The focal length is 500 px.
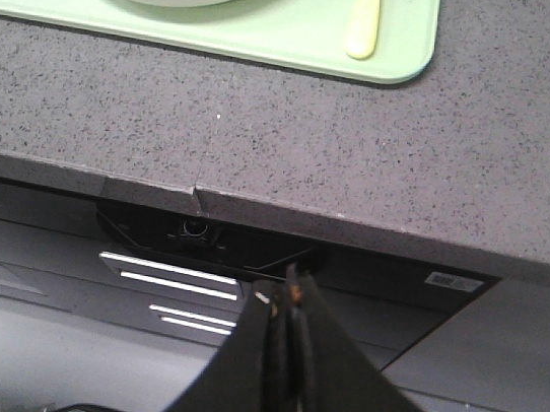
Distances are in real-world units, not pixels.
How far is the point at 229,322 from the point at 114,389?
432 mm

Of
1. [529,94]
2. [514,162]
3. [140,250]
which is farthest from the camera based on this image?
[140,250]

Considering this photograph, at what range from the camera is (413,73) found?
346 millimetres

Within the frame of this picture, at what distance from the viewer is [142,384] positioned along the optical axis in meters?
1.071

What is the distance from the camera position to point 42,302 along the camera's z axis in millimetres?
1102

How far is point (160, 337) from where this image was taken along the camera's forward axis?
1108 millimetres

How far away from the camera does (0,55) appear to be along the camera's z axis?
1.230 feet

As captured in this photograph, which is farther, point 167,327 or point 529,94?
point 167,327

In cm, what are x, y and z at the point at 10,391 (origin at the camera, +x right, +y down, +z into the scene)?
(-54.9, 38.3, 106.8)

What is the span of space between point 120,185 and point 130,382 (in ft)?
2.793

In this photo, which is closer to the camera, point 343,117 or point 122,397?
point 343,117

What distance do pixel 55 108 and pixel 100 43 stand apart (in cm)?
6.5

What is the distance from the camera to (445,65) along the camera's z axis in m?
0.366

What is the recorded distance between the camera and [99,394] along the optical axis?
1.065 meters

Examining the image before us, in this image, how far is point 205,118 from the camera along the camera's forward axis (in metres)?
0.349

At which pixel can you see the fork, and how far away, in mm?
[369, 0], 386 mm

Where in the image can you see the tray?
(289, 30)

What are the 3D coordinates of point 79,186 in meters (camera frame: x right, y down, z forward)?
(-0.137, -0.014, 0.353)

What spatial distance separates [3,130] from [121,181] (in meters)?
0.093
